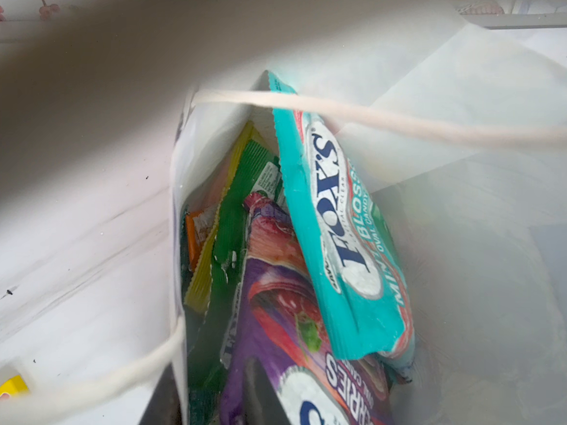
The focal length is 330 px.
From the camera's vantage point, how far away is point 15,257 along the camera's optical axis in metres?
0.270

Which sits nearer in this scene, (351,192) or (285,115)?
(285,115)

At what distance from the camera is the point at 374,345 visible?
0.144m

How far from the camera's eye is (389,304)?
0.166 m

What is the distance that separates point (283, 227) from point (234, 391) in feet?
0.245

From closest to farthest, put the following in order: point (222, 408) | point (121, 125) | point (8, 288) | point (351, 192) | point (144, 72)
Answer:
point (222, 408) → point (351, 192) → point (8, 288) → point (121, 125) → point (144, 72)

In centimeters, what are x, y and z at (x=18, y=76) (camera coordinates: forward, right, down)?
(30.3, -29.2, -14.1)

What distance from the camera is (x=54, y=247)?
284 mm

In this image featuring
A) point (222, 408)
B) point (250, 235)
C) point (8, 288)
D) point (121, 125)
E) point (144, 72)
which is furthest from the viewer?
point (144, 72)

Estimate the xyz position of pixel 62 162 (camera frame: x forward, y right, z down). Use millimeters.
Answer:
(302, -231, -48)

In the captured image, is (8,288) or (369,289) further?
(8,288)

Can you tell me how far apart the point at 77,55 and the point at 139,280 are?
25.4 centimetres

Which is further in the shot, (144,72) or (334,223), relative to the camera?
(144,72)

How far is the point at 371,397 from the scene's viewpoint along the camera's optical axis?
16.6 centimetres

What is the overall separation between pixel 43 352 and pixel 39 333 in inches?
0.65

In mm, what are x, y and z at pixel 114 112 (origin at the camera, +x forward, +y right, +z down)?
(331, -189, -105)

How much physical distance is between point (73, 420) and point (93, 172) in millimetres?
215

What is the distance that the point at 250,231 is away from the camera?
162 mm

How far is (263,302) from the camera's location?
0.136 metres

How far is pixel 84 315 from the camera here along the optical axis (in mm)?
282

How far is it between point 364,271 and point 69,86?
0.352 m

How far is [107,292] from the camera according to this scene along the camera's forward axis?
0.293 m

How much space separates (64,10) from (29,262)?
0.287 meters
